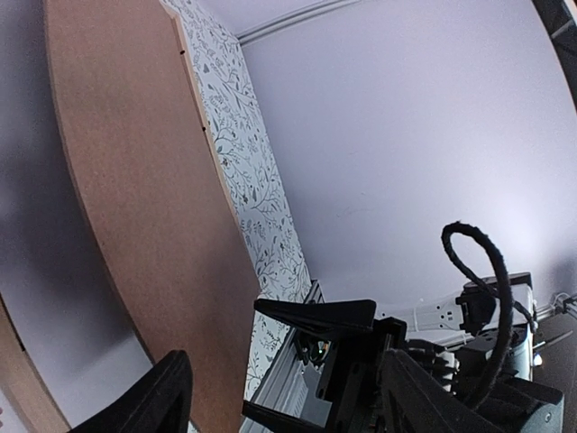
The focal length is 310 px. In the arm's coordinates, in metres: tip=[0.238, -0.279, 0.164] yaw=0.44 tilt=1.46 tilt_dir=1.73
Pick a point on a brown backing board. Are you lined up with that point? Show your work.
Brown backing board: pixel (160, 220)
Spot straight below the gripper: (45, 365)
Gap right in the image ≈ -0.019 m, ignoring height (the point only appears right of the landing spot because of the viewpoint)
Gap up in the image ≈ 0.077 m
Image right, in the arm's axes = (cos(yaw), sin(yaw)) = (cos(0.44), sin(0.44)) = (0.905, 0.426)
Image up, in the arm's axes = (-sin(yaw), cos(yaw)) = (-0.426, 0.905)
Move = gap right × image right + gap up × image up = -0.019 × (0.905, 0.426) + 0.077 × (-0.426, 0.905) = (-0.050, 0.062) m
New position = tip + move = (0.238, -0.279) + (-0.050, 0.062) = (0.188, -0.217) m
Length of the move = √((-0.050)² + 0.062²) = 0.080 m
Lined up (within 0.02 m)? 0.080 ≥ 0.02, so no
